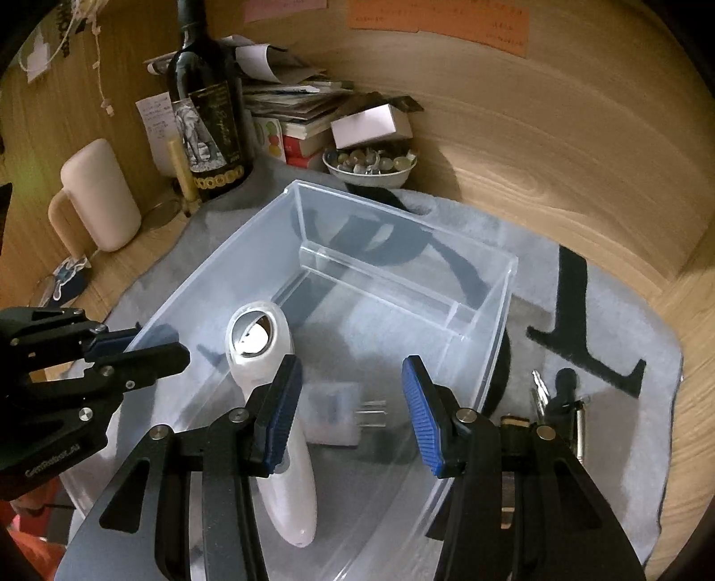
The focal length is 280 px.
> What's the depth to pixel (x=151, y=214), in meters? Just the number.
0.325
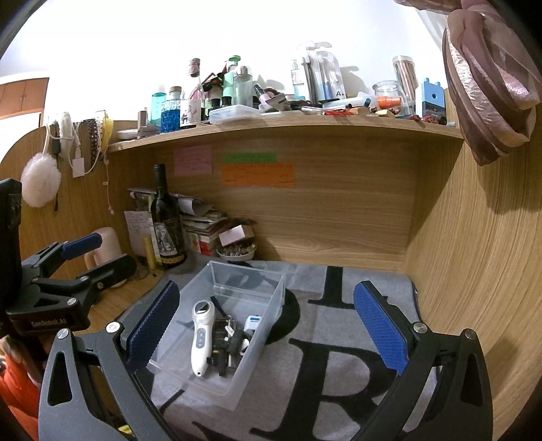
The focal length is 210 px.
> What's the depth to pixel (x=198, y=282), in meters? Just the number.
0.382
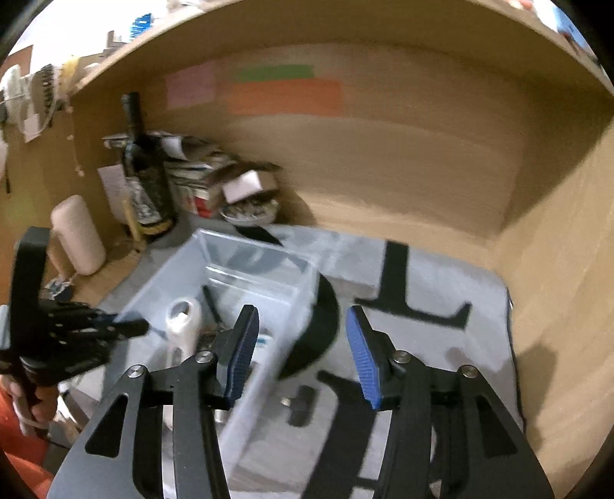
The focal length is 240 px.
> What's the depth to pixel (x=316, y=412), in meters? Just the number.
0.190
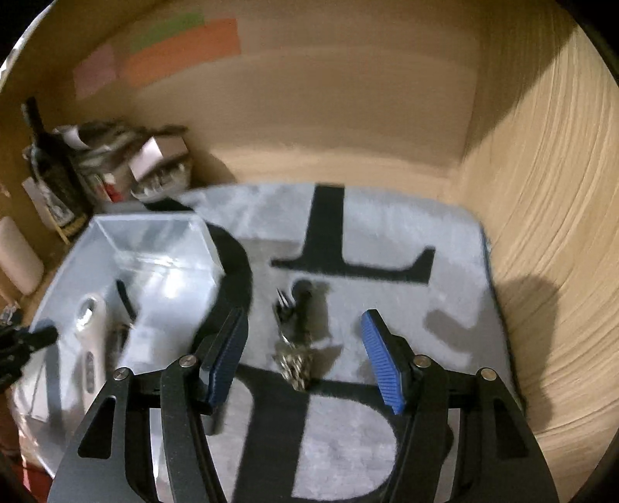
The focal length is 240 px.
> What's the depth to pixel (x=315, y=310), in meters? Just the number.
0.205
